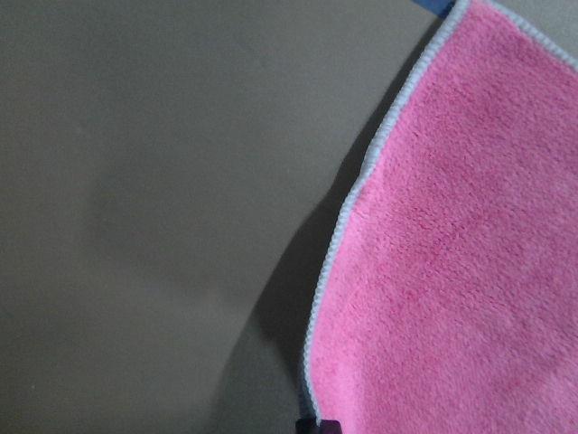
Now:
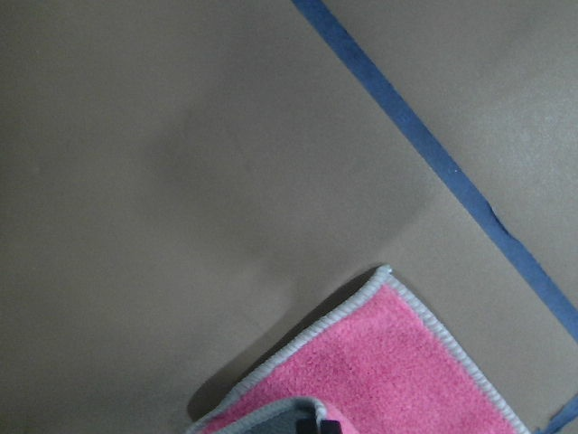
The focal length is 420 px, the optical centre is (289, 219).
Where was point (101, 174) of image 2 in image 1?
[137, 114]
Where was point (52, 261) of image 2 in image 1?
[118, 209]
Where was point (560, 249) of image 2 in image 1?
[574, 43]
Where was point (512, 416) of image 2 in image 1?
out of view
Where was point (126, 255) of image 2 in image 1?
[182, 181]
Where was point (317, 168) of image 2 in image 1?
[326, 44]
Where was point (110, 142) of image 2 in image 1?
[136, 83]
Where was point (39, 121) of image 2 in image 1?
[69, 86]
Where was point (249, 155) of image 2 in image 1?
[262, 53]
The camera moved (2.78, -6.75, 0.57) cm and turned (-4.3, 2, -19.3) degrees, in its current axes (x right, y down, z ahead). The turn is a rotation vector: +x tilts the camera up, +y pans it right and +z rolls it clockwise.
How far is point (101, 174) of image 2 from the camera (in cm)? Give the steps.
Same point in image 1: (137, 114)
Lens distortion: small
Without the rotation = (137, 114) rotated by (4.3, -2, 19.3) degrees = (167, 30)
Disparity in y = 30 − 174 = -144 px
Pixels from centre = 30 − 219 = -189 px
Depth = (focal length × move down − pixels from centre × move ahead) / disparity = (420 × (-6.75) − (-189) × 0.57) / (-144) = (-2835 − (-107.73)) / (-144) = -2727.27 / (-144) = 18.9 cm
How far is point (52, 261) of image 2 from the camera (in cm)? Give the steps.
Same point in image 1: (118, 209)
Lens distortion: small
Without the rotation = (118, 209) rotated by (4.3, -2, 19.3) degrees = (118, 118)
Disparity in y = 118 − 261 = -143 px
Pixels from centre = 118 − 219 = -101 px
Depth = (focal length × move down − pixels from centre × move ahead) / disparity = (420 × (-6.75) − (-101) × 0.57) / (-143) = (-2835 − (-57.57)) / (-143) = -2777.43 / (-143) = 19.4 cm
